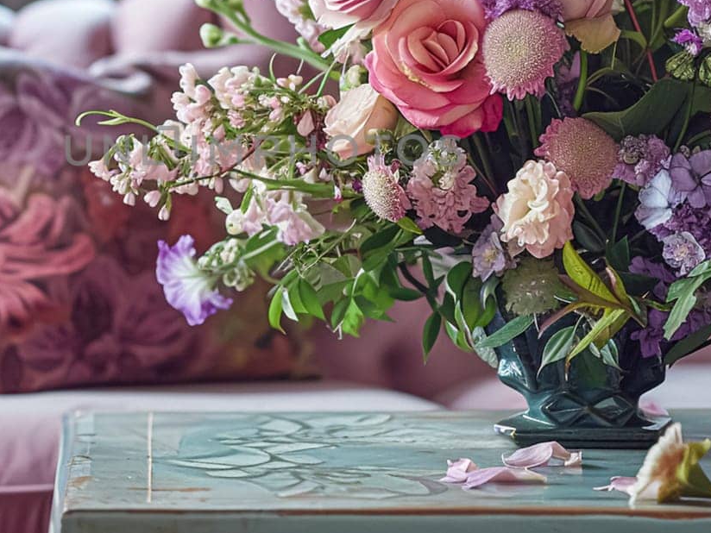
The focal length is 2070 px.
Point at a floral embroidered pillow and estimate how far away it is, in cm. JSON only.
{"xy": [28, 228], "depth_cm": 202.1}
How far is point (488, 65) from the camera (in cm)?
125.6
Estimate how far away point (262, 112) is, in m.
1.329
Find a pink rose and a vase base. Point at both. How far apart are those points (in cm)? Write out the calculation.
Pink rose: pixel (435, 63), depth ≈ 125.7 cm
Vase base: pixel (584, 433), depth ≈ 139.2 cm
Difference across the image ≈ 26.8 cm
Depth difference = 139.2 - 125.7 = 13.5 cm
Total distance = sqrt(difference across the image^2 + depth difference^2) = sqrt(26.8^2 + 13.5^2) = 30.0 cm
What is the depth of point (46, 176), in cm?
204.7
